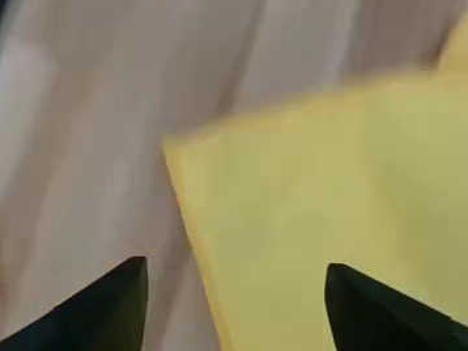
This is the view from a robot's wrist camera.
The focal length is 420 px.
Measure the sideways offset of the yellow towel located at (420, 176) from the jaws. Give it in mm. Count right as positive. +101
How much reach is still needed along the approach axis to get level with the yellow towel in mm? 108
